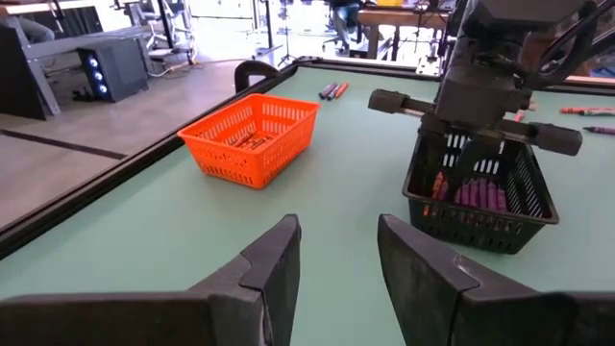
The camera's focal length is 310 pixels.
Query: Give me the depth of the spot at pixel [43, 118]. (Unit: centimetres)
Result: It's about 237.2 cm away.
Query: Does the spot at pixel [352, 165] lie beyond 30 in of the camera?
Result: nope
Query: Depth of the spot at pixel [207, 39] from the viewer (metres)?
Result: That's 3.613 m.
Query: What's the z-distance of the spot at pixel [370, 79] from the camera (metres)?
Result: Around 0.731 m.
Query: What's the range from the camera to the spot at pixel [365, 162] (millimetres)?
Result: Depth: 424 mm.
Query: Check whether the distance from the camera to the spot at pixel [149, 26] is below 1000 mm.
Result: nope
